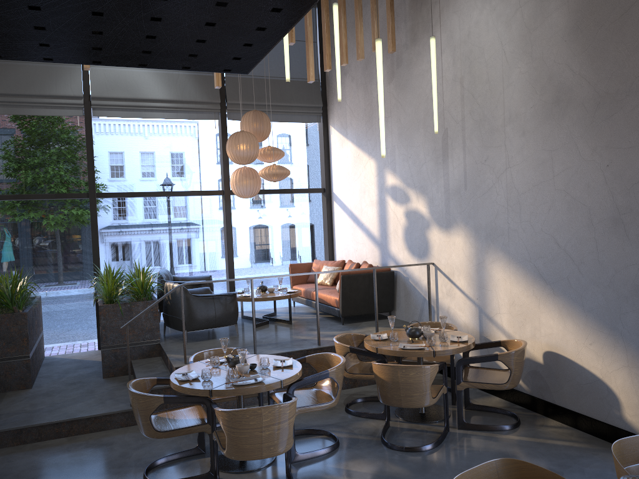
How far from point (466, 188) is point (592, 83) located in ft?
6.23

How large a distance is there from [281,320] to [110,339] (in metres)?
2.36

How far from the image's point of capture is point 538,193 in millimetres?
5280

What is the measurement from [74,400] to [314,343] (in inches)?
106

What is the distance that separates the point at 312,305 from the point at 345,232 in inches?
59.9

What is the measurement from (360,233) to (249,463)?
487 cm

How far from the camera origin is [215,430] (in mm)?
4131

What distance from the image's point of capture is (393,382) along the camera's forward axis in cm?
461

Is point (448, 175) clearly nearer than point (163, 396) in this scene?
No

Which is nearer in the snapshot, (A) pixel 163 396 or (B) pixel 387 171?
(A) pixel 163 396

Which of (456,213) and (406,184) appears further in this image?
(406,184)

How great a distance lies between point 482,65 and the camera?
5.93 meters

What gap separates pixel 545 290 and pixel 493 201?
3.70ft

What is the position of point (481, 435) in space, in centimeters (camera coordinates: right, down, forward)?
(144, 175, 493)

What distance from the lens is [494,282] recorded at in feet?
19.5

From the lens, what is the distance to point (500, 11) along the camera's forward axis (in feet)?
18.5

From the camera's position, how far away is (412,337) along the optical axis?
5533 millimetres

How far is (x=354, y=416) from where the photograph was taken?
219 inches

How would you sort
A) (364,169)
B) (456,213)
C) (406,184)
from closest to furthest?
1. (456,213)
2. (406,184)
3. (364,169)

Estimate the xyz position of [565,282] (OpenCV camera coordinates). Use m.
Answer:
(2.24, 0.39, 5.03)

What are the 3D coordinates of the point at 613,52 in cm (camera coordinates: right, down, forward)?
(237, -150, 445)

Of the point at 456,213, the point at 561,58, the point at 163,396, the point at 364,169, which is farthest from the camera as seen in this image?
the point at 364,169

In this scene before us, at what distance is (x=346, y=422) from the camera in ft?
17.7
